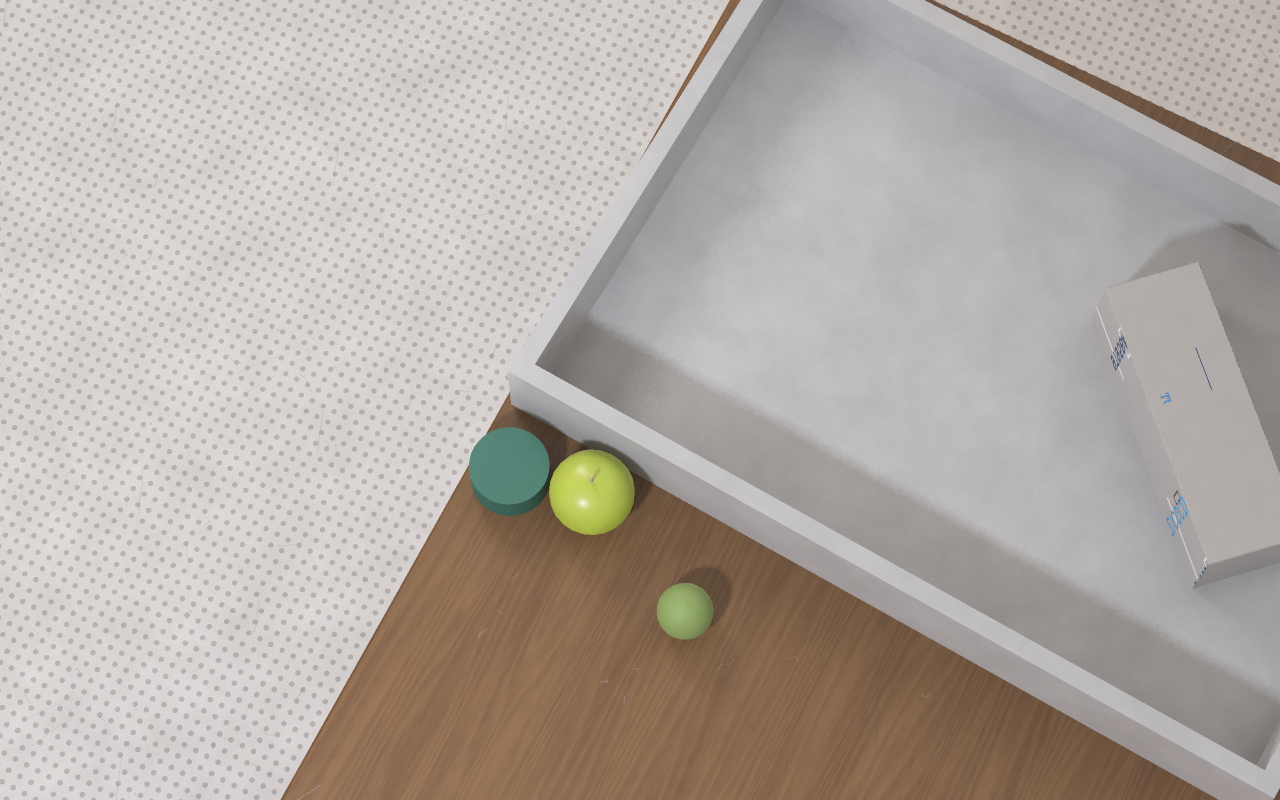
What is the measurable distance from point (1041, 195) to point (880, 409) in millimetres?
208

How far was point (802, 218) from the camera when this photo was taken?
219.7cm

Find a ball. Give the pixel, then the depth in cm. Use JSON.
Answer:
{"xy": [685, 611], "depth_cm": 206.6}

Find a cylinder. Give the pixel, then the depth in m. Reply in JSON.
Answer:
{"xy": [509, 471], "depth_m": 2.107}

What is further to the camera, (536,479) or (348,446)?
(348,446)

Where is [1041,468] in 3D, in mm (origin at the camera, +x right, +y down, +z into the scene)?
(289, 49, 2139)

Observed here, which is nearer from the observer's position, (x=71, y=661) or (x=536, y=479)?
(x=536, y=479)

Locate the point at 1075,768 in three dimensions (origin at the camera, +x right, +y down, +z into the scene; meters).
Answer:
(0.304, 0.257, 2.074)

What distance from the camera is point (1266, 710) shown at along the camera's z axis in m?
2.084

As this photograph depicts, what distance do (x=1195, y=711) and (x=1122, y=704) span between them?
97mm

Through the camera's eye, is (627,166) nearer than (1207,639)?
No

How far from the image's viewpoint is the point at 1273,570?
2116mm

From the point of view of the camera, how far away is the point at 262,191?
9.612 feet

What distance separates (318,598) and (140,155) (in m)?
0.490

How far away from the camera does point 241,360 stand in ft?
9.431

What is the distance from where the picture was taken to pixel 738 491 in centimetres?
205.7

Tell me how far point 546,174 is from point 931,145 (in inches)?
30.92

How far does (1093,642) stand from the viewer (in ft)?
6.886

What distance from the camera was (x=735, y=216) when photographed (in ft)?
7.210
